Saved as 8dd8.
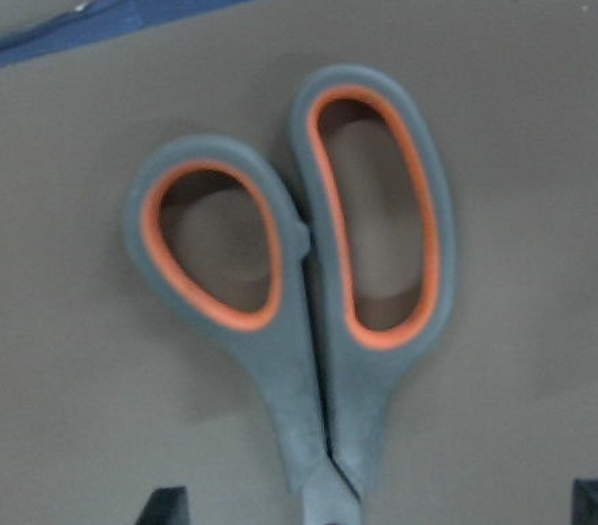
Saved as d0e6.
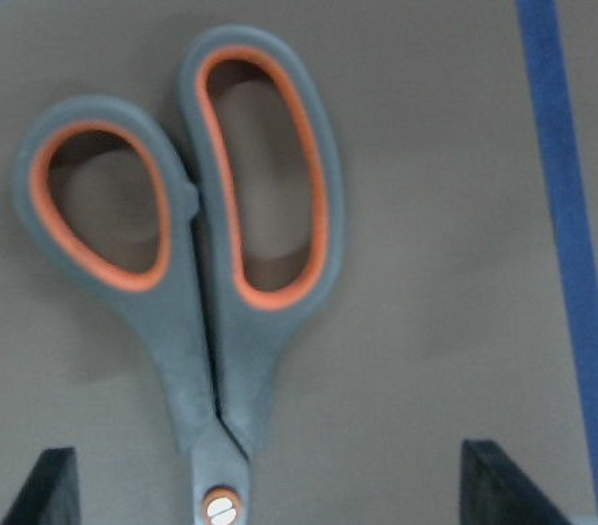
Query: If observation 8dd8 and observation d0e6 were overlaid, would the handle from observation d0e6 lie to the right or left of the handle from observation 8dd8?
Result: left
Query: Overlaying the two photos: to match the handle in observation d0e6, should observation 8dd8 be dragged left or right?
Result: left
